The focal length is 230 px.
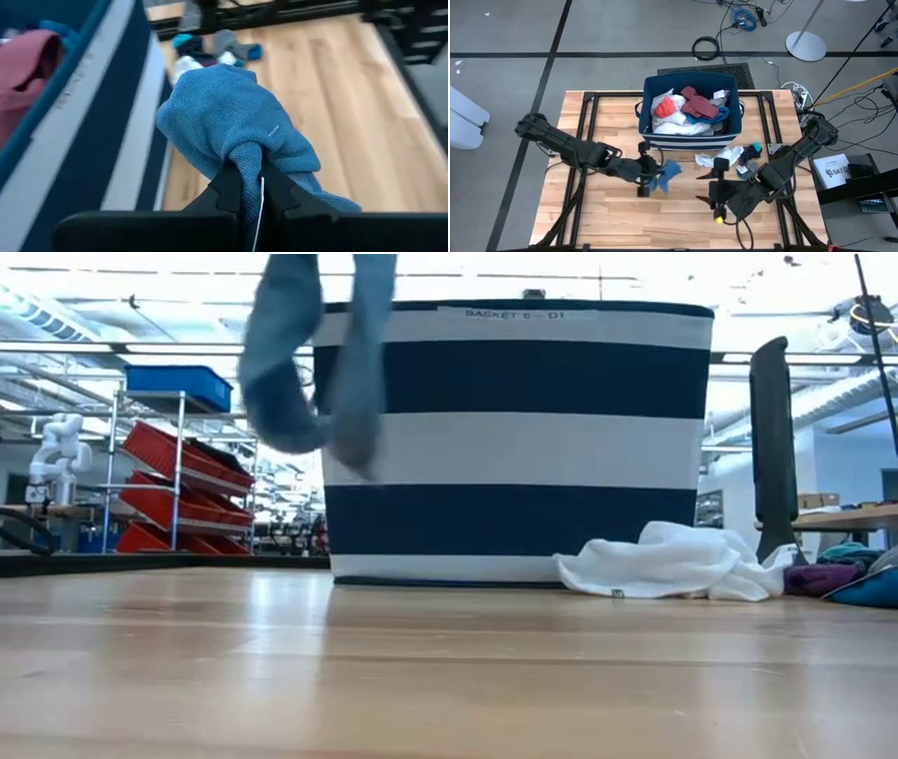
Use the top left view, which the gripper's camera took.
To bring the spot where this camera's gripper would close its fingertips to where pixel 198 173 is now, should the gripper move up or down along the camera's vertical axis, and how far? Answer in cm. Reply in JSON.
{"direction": "down", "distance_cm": 5.6}

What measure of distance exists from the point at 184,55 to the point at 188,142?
1.457 ft

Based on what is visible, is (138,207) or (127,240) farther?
(138,207)

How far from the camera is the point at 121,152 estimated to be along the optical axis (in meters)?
0.236

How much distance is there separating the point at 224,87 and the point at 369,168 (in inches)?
12.74

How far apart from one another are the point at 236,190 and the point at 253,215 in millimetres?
14

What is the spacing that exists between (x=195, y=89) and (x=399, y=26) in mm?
653

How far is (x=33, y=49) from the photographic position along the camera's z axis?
0.249 metres

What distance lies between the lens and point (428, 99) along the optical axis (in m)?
0.375

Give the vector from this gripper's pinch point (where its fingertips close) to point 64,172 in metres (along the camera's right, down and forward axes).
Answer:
(-0.125, 0.012, 0.050)

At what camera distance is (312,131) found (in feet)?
1.249

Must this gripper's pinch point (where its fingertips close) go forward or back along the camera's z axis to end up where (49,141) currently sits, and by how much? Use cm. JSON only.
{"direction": "forward", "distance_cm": 3.7}

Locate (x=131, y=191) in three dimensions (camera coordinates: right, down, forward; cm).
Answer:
(-10.7, 7.2, 25.8)

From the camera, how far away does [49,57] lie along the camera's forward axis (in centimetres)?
26.4

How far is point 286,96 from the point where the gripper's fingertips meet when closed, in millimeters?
347

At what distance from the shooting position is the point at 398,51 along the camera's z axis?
441 millimetres

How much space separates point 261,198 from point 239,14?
1.879ft

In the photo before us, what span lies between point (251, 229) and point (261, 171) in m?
0.021

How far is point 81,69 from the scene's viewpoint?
175mm

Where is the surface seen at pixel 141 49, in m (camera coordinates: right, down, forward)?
(-0.109, -0.102, 0.291)

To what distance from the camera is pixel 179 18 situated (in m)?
0.613

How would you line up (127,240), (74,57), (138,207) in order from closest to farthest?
(127,240) → (74,57) → (138,207)

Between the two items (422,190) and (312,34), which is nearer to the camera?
(422,190)

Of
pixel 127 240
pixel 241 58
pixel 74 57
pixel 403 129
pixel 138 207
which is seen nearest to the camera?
pixel 127 240

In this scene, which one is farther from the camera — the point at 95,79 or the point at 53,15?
the point at 53,15

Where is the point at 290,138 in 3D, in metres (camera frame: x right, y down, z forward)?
(0.029, 0.005, 0.103)

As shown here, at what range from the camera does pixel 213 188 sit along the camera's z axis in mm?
72
